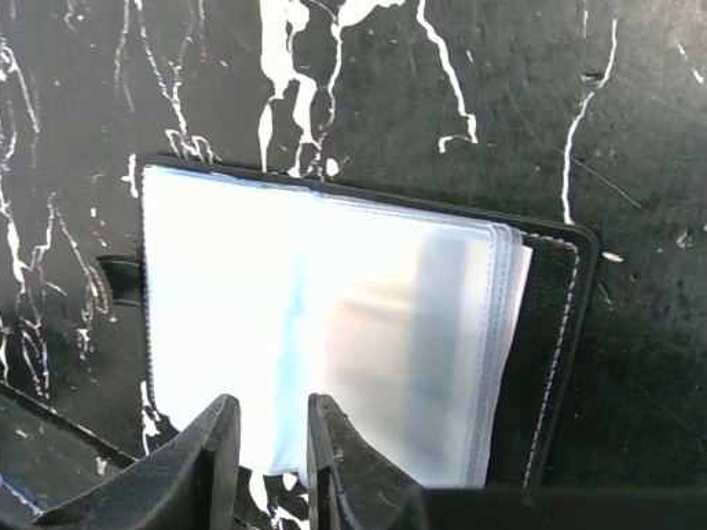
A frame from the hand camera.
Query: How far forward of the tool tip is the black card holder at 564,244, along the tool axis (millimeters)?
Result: 25 mm.
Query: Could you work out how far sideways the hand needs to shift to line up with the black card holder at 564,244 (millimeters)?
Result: Right by 71 mm.
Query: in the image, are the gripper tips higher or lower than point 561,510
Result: Higher.
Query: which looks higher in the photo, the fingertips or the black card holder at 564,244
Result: The black card holder at 564,244.
